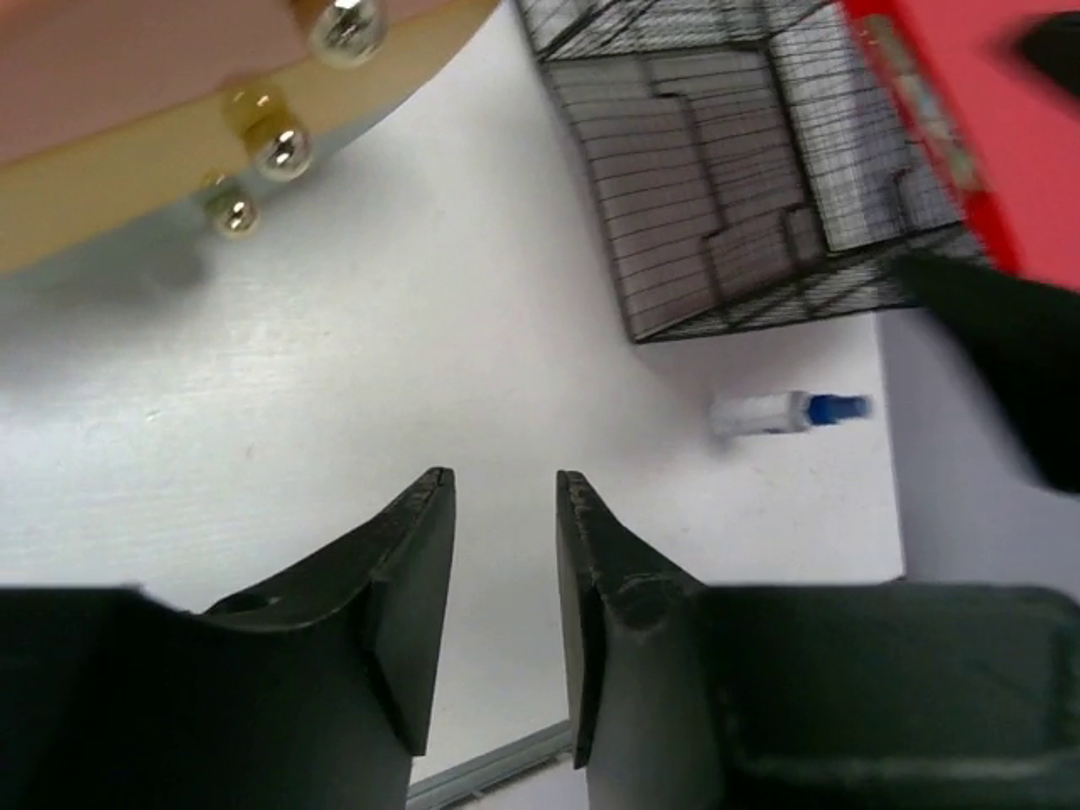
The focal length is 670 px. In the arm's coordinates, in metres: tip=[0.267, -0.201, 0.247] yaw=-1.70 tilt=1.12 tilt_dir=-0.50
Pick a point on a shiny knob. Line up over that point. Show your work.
Shiny knob: pixel (346, 34)
Going straight down, the gripper lands at: (248, 484)
Error right in the picture ~ -0.030 m (measured parallel to the ground, though from here the point appears right of the landing spot)
Error up in the picture ~ 0.114 m
Picture right, in the arm's axes = (cos(yaw), sin(yaw)) = (cos(-1.70), sin(-1.70)) = (-0.129, -0.992)
Picture up, in the arm's axes = (-sin(yaw), cos(yaw)) = (0.992, -0.129)
Move = error right * picture right + error up * picture up = -0.030 * (-0.129, -0.992) + 0.114 * (0.992, -0.129) = (0.117, 0.015) m
New position = tip + move = (0.267, -0.201) + (0.117, 0.015) = (0.384, -0.186) m
Distance to move = sqrt(0.117**2 + 0.015**2) = 0.118 m
Lined up before the move (within 0.02 m)? 0.118 >= 0.02, so no
